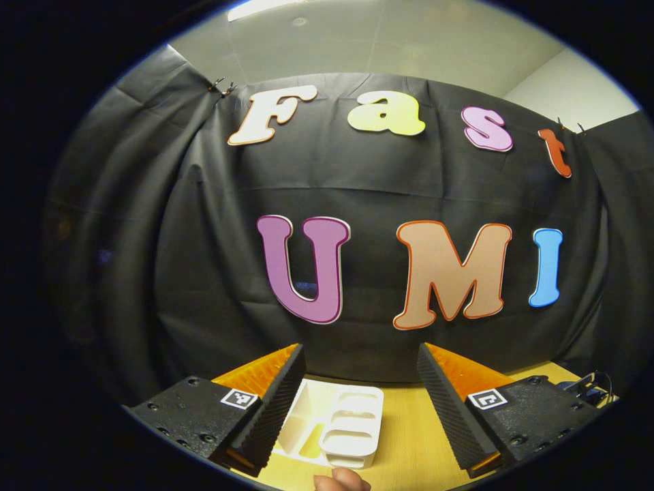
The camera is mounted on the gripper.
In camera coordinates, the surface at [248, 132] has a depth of 0.653 metres.
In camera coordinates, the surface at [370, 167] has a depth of 0.564 metres.
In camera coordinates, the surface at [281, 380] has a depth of 0.094 metres.
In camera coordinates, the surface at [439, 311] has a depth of 0.512 metres.
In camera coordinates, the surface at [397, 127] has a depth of 0.583 metres.
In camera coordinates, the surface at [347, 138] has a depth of 0.598 metres.
